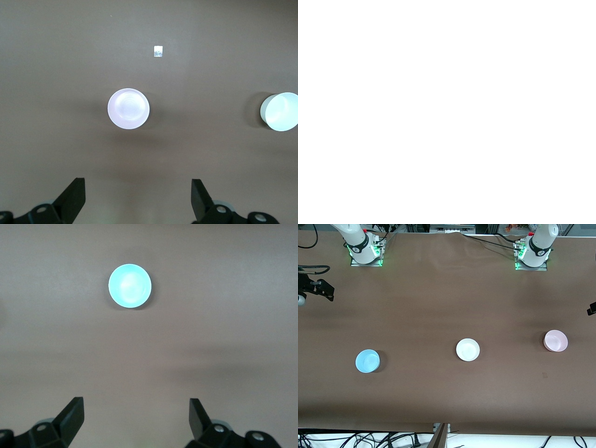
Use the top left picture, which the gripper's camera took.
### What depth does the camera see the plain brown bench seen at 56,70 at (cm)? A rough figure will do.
52 cm

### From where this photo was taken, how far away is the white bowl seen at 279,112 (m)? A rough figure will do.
0.58 m

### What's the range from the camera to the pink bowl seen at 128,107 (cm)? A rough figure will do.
55 cm

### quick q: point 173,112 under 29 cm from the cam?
nope

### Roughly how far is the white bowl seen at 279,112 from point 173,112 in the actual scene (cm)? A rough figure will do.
35 cm

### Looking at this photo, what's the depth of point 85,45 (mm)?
510 mm

